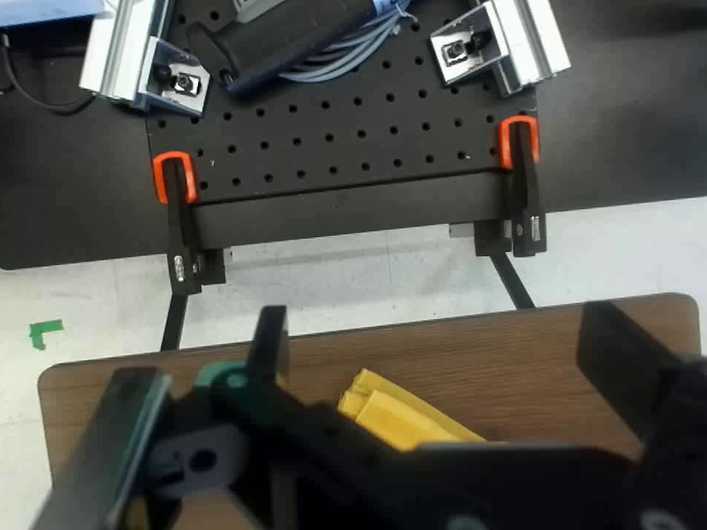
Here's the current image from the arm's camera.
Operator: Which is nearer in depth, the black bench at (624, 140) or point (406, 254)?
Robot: The black bench at (624, 140)
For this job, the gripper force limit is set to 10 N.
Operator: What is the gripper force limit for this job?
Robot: The gripper force limit is 10 N.
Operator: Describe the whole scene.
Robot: A dark gripper at the bottom of the view hangs over a wood-grain surface where a folded yellow item lies. Beyond a strip of pale floor is a black table with a perforated plate, two black and orange clamps, metal brackets and a bundle of grey cable. A small piece of green tape is stuck to the floor at the left.
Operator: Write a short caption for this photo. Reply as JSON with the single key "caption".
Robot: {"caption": "A robot gripper over a wooden surface with a folded yellow item, beside a black table"}
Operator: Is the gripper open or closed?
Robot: It looks open.
